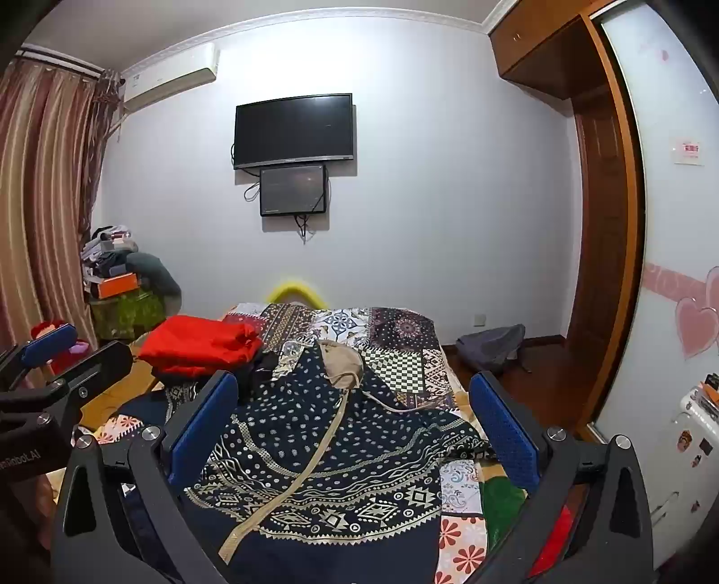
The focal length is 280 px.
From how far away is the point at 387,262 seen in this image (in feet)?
5.476

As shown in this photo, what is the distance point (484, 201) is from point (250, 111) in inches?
61.68

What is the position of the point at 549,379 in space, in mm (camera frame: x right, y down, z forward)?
(1266, 518, 1382)

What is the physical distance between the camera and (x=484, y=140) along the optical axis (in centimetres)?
143.2

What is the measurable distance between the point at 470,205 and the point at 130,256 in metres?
2.162

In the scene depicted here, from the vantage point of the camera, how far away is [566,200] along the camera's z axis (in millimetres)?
1515

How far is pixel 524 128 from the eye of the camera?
138.7 centimetres

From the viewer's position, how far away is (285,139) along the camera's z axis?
4.557 ft

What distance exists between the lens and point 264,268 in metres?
1.673

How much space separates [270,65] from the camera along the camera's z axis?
1274 millimetres

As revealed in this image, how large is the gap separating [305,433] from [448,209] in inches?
59.98

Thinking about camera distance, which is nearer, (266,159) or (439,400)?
(439,400)

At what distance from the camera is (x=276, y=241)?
162.8 cm

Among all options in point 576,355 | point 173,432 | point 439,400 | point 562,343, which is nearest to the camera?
point 173,432

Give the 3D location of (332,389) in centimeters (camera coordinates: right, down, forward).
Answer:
(-4.1, 20.2, 59.1)

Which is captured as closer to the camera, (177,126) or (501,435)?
(501,435)

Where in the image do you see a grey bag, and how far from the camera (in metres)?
(490, 346), 1.496 metres

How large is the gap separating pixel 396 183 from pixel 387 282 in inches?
23.84
